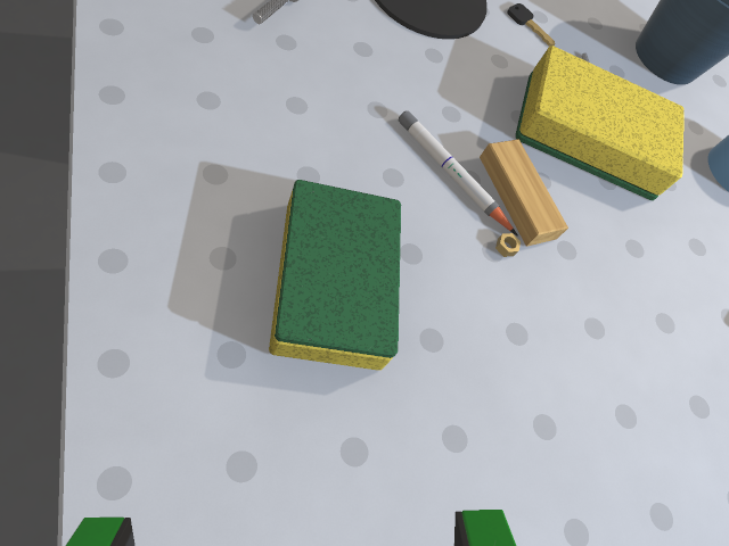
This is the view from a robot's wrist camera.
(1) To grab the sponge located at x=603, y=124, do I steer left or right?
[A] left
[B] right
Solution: [B] right
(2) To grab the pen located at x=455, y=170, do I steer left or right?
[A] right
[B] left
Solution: [A] right
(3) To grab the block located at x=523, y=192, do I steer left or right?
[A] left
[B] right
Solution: [B] right
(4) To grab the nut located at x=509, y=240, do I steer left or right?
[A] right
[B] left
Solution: [A] right
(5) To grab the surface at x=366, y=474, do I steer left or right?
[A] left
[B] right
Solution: [B] right
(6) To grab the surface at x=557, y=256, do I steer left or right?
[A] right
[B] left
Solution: [A] right
